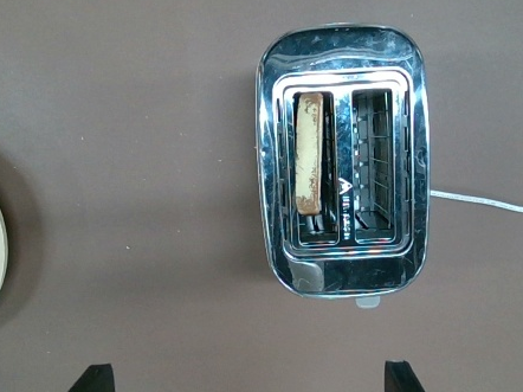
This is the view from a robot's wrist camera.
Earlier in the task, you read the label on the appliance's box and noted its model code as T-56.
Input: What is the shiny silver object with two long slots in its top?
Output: It is a toaster.
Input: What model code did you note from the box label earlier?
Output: Model T-56
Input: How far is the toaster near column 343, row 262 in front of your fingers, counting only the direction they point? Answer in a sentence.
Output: The fingertips would come level with the toaster near column 343, row 262 after a forward move of 255 mm.
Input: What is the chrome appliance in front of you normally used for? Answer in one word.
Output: Toasting
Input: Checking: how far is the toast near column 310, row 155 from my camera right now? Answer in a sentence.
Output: From where the picture was taken, the toast near column 310, row 155 is about 375 mm away.
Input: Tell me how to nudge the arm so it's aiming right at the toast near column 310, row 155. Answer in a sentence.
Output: Relative to where the gripper currently aims, the toast near column 310, row 155 lies 37 mm right and 74 mm up.
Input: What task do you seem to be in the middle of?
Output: Toasting bread
